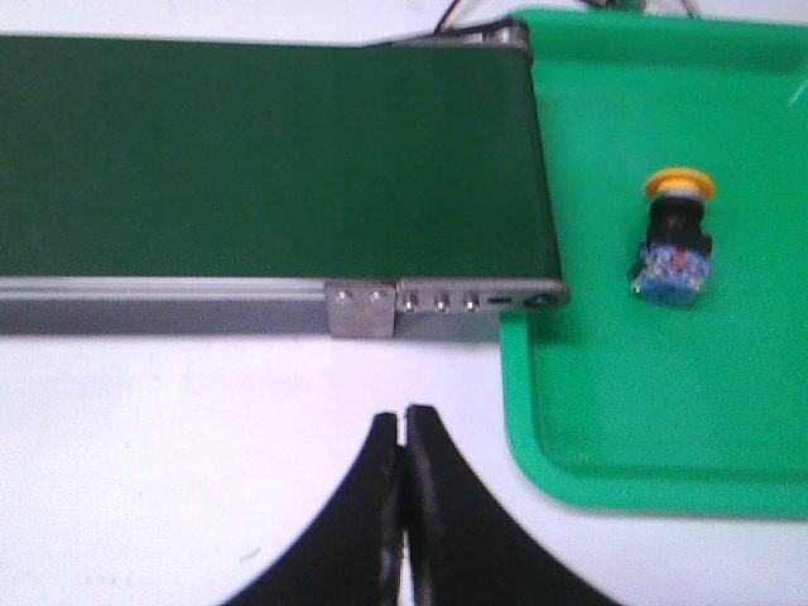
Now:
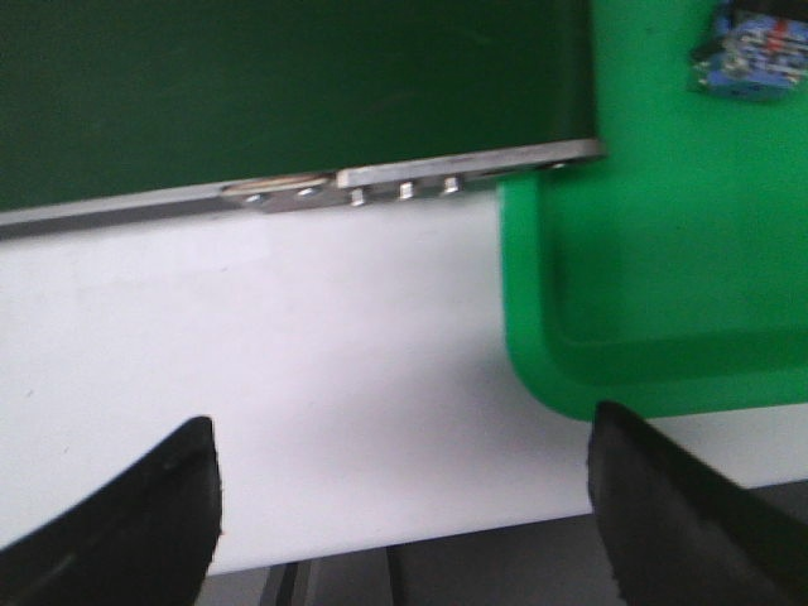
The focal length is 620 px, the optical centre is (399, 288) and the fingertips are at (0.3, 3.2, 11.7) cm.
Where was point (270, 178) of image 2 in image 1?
[354, 280]
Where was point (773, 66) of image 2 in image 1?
[679, 276]
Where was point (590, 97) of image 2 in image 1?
[557, 260]
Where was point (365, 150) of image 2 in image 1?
[416, 271]
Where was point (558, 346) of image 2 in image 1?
[546, 447]
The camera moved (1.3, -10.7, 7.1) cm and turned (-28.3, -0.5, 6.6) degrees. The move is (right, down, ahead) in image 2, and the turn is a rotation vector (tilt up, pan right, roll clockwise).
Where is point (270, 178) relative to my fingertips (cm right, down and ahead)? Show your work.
Match in image 1: (354, 280)
Lens distortion: small
With the camera's turn undone = (354, 280) rotated by (28.3, 0.5, -6.6) degrees = (333, -49)
Disparity in y = -49 - 178 = -227 px
Pixels from centre = -49 - 288 = -337 px
Depth = (focal length × move down - pixels from centre × move ahead) / disparity = (620 × (-10.7) - (-337) × 7.1) / (-227) = (-6634 - (-2392.7)) / (-227) = -4241.3 / (-227) = 18.7 cm
Right of the camera = (x - centre x) × depth / focal length = (270 - 399) × 18.7 / 620 = -3.9 cm
Down from the camera = (y - centre y) × depth / focal length = (178 - 288) × 18.7 / 620 = -3.3 cm
From the fingertips = (right, down, depth) - fingertips = (-3.9, -3.3, 18.7) - (0.3, 3.2, 11.7) = (-4.2, -6.5, 7.0) cm
Between the fingers? no
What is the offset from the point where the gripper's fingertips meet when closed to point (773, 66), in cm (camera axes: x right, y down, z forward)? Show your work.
Match in image 1: (679, 276)
Lens distortion: small
With the camera's turn undone = (679, 276) rotated by (28.3, 0.5, -6.6) degrees = (709, -103)
Disparity in y = -103 - 66 = -169 px
Pixels from centre = -103 - 288 = -391 px
Depth = (focal length × move down - pixels from centre × move ahead) / disparity = (620 × (-10.7) - (-391) × 7.1) / (-169) = (-6634 - (-2776.1)) / (-169) = -3857.9 / (-169) = 22.8 cm
Right of the camera ≈ 13.6 cm
Down from the camera ≈ -8.1 cm
From the fingertips = (right, down, depth) - fingertips = (13.6, -8.1, 22.8) - (0.3, 3.2, 11.7) = (13.3, -11.3, 11.1) cm
Between the fingers? no
